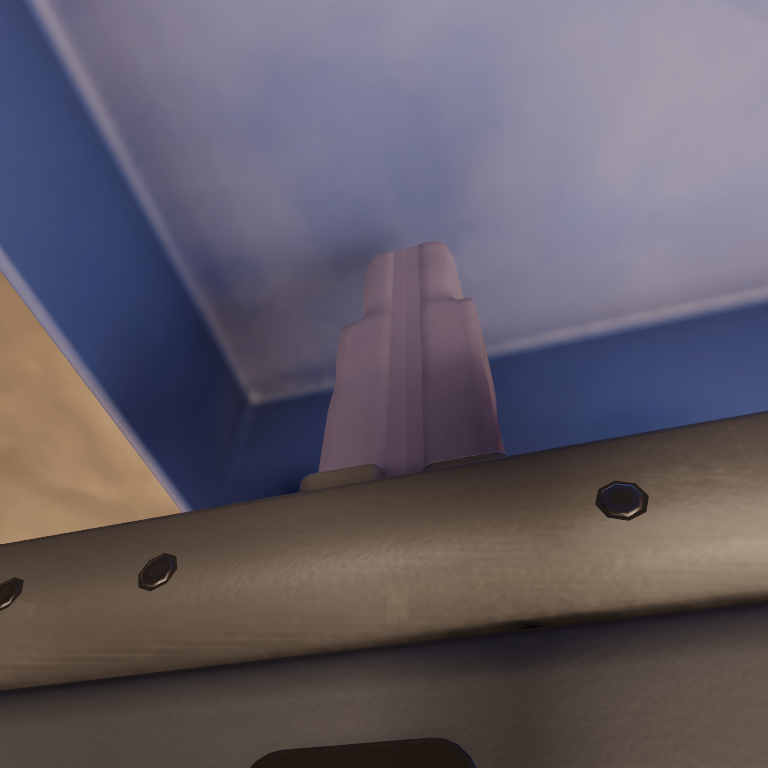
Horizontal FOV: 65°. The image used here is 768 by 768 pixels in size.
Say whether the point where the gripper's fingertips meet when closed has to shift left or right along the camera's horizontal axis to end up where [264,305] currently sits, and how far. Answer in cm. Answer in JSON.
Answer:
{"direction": "left", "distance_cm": 4.5}

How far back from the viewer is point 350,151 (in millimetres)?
154

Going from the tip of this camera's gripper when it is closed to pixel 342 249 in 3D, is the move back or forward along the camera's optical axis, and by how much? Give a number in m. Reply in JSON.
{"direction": "forward", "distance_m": 0.021}

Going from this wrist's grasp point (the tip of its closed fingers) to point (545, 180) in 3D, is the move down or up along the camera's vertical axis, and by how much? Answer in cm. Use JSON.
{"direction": "up", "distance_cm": 2.8}

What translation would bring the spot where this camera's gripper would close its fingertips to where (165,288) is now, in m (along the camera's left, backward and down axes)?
(0.069, -0.018, -0.001)

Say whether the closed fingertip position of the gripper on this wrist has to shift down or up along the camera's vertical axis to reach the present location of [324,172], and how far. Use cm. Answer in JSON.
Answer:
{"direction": "up", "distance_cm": 3.0}

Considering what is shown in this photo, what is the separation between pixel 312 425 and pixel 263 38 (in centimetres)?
10.6

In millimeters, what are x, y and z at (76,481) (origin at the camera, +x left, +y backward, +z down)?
(125, -244, 40)

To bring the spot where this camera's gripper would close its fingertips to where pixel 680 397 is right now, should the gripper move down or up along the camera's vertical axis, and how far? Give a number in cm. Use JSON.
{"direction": "down", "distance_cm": 2.9}

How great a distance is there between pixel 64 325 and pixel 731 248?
17.1 cm

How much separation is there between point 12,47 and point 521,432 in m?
0.147

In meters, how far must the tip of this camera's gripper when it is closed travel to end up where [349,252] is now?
0.031

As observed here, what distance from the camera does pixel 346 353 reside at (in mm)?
115

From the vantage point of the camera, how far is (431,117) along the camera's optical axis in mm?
149

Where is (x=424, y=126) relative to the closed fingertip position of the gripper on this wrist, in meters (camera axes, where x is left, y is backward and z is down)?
(-0.002, 0.000, -0.039)

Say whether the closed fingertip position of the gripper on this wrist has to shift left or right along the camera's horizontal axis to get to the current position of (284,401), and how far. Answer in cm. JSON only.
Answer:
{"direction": "left", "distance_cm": 4.2}

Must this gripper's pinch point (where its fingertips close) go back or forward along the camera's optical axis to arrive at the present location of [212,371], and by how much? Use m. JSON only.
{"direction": "forward", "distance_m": 0.035}

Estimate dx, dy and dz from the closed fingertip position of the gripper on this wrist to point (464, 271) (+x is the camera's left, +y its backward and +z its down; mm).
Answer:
(-15, -25, -7)

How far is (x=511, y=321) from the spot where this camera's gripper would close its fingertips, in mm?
47

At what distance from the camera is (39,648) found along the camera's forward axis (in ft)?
0.211
